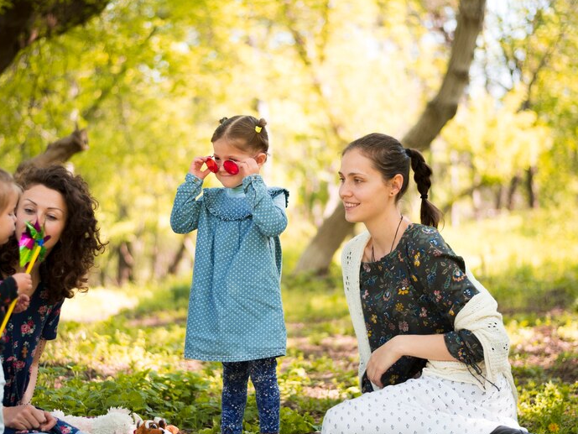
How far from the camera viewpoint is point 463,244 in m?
15.3

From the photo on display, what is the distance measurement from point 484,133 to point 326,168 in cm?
435

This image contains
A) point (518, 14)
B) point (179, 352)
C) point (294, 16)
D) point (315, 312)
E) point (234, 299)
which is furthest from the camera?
point (518, 14)

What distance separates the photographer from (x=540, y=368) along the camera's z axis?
221 inches

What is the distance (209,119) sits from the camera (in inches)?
764

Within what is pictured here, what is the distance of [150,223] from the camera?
22.6m

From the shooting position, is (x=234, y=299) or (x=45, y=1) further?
(x=45, y=1)

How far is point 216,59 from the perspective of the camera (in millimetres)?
15123

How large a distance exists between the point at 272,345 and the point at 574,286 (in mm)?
6381

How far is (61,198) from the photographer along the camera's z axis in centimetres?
330

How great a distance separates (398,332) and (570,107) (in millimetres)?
19644

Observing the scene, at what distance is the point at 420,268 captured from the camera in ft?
11.6

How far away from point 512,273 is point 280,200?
777 cm

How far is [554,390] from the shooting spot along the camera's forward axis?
15.3 ft

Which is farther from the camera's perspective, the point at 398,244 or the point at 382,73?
the point at 382,73

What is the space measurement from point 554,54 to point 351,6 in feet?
28.6

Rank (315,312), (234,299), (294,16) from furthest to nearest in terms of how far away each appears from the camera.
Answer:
(294,16) → (315,312) → (234,299)

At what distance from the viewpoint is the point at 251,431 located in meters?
4.18

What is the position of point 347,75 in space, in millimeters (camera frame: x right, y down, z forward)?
(1184, -2876, 15139)

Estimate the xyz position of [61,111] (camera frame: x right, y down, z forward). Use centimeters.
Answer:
(-357, -166, 1144)

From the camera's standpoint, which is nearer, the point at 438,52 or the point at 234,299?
the point at 234,299

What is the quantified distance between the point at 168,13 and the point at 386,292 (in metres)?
9.21

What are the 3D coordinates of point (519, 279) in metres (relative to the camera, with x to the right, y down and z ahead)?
(3.16, 0.85, 10.32)
